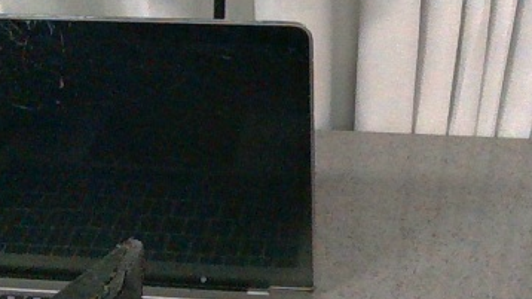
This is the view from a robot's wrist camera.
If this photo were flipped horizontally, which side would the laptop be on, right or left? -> right
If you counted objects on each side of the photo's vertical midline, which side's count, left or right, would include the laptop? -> left
